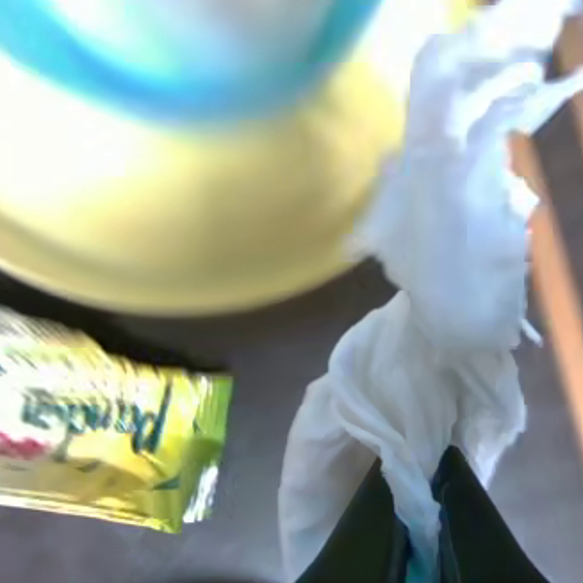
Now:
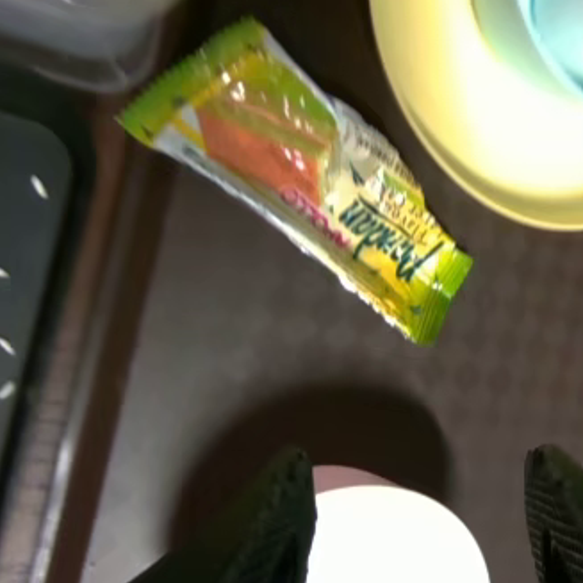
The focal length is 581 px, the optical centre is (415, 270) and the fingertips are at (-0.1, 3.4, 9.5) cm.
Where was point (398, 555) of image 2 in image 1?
out of view
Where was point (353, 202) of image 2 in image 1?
[22, 395]
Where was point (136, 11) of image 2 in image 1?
out of view
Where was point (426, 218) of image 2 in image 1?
[119, 365]
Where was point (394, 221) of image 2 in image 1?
[82, 392]
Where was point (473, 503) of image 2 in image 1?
out of view
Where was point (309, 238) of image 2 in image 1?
out of view
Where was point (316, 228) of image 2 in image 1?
out of view
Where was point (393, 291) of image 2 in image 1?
[125, 477]
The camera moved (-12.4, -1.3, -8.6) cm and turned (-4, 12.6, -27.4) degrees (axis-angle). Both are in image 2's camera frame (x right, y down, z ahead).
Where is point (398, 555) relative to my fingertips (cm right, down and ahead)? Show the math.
In image 1: out of view, so can't triangulate
Depth ~ 23.0 cm
Right of the camera = (x - centre x) * depth / focal length = (398 - 415) * 23.0 / 581 = -0.7 cm
Down from the camera = (y - centre y) * depth / focal length = (555 - 270) * 23.0 / 581 = 11.3 cm
From the fingertips = (right, down, depth) - fingertips = (-0.7, 11.3, 23.0) - (-0.1, 3.4, 9.5) = (-0.6, 7.9, 13.5) cm
Between the fingers? no
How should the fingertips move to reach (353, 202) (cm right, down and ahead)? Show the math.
In image 1: (22, 395)
Lens distortion: small
Corrected for the turn = (22, 395) rotated by (4, -12.6, 27.4) degrees = (-204, 107)
Shift in x = -204 - 353 = -557 px
Pixels from centre = -204 - 415 = -619 px
Depth = (focal length * move right - pixels from centre * move ahead) / shift = (581 * (-12.4) - (-619) * (-8.6)) / (-557) = (-7204.4 - 5323.4) / (-557) = -12527.8 / (-557) = 22.5 cm
Right of the camera = (x - centre x) * depth / focal length = (353 - 415) * 22.5 / 581 = -2.4 cm
Down from the camera = (y - centre y) * depth / focal length = (202 - 270) * 22.5 / 581 = -2.6 cm
From the fingertips = (right, down, depth) - fingertips = (-2.4, -2.6, 22.5) - (-0.1, 3.4, 9.5) = (-2.3, -6.0, 13.0) cm
Between the fingers? no
